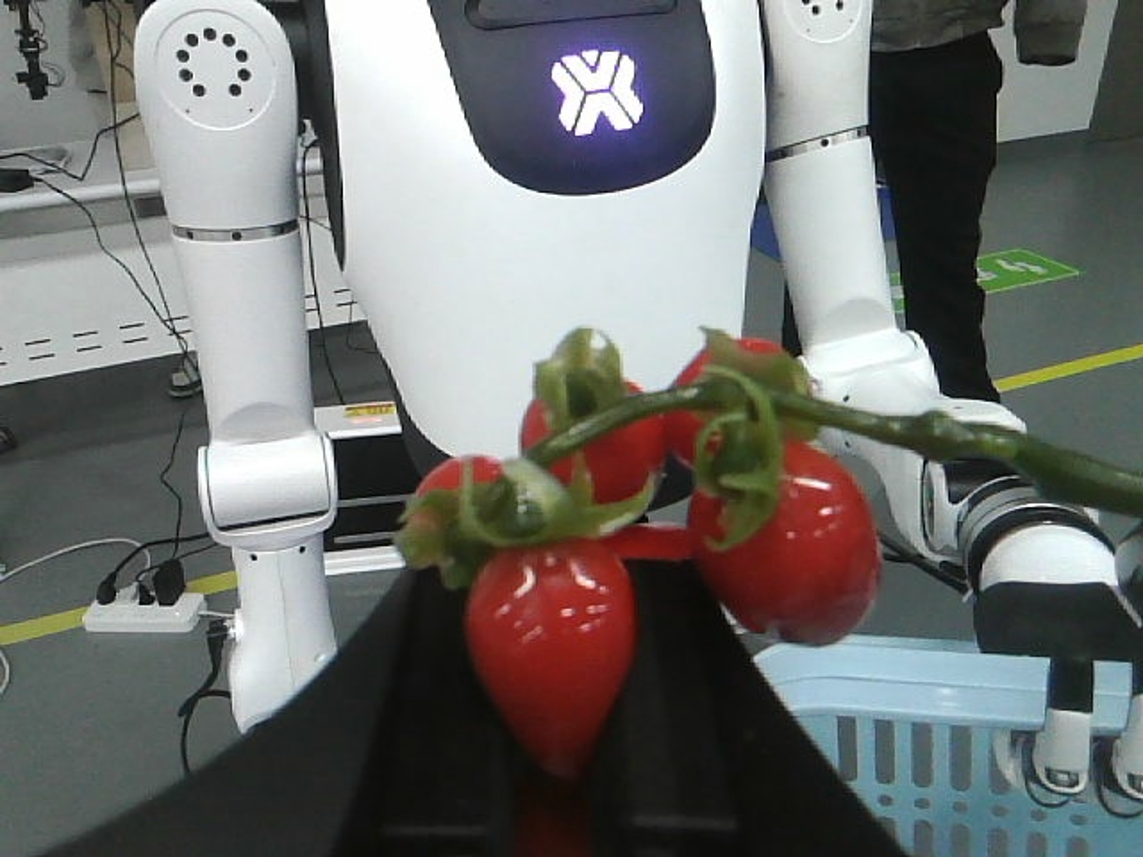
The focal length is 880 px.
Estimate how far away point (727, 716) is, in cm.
8.5
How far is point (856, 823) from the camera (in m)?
0.072
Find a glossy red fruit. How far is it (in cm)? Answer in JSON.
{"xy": [804, 579], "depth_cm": 9.4}
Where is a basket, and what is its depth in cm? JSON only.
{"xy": [906, 715], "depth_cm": 38.8}
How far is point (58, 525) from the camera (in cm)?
212.8
